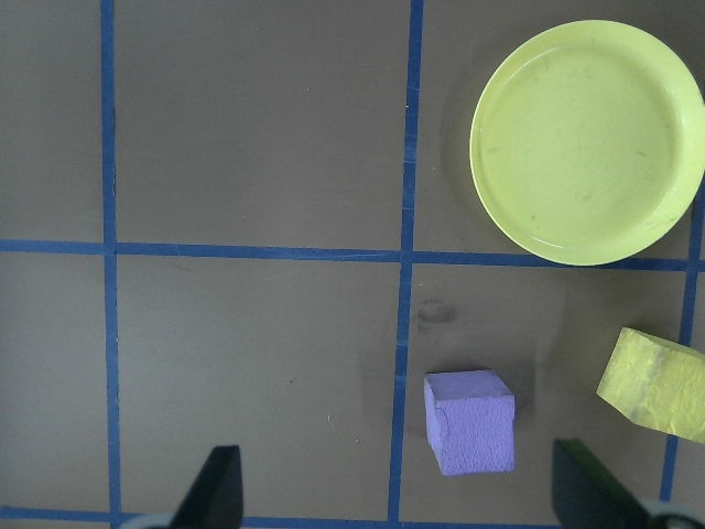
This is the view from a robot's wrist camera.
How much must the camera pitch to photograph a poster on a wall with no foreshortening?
83°

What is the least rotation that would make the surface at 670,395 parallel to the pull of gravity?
89°

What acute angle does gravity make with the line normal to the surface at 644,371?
88°

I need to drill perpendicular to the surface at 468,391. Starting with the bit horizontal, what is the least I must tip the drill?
0°

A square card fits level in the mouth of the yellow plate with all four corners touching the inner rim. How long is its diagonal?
18 centimeters

